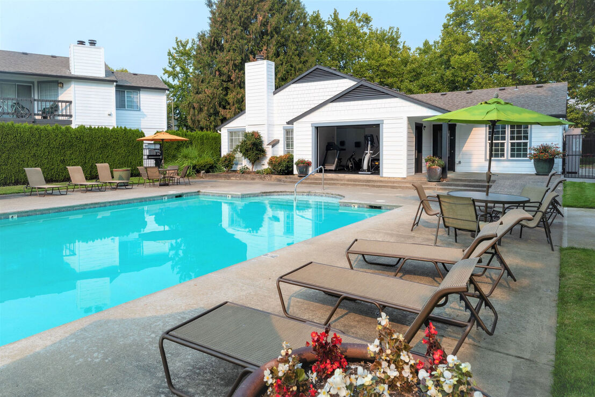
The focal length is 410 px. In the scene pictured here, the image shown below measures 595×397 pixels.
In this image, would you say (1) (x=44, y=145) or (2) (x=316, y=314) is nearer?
(2) (x=316, y=314)

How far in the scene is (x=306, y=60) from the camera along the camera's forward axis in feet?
99.7

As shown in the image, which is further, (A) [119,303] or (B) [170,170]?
(B) [170,170]

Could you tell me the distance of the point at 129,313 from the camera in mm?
3619

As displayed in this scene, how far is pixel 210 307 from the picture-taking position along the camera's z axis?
368cm

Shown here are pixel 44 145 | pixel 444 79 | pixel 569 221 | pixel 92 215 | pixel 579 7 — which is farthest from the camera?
pixel 444 79

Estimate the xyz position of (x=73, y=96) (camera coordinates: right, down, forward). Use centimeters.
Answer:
(-1200, -550, 2194)

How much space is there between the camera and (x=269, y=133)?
20.7 m

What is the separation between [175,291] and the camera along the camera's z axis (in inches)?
165

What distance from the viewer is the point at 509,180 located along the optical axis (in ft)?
42.7

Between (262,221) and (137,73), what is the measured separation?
20.7 m

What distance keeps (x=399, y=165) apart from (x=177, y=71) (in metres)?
30.9

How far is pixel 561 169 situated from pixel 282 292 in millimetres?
16204

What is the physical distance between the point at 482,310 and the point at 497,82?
1118 inches

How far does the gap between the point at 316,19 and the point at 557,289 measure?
33.9 m

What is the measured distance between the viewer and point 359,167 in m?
22.0

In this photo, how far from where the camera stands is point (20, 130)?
15477 millimetres

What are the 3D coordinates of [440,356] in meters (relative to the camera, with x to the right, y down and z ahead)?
(0.49, 0.54, 1.40)

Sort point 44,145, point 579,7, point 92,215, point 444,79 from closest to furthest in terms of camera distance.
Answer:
1. point 579,7
2. point 92,215
3. point 44,145
4. point 444,79

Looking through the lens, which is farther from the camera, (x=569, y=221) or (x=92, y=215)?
(x=92, y=215)

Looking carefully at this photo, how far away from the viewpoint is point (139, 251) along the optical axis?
7566 mm

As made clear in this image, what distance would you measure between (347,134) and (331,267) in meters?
19.8

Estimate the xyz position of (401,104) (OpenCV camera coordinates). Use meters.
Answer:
(4.10, -3.70, 16.14)
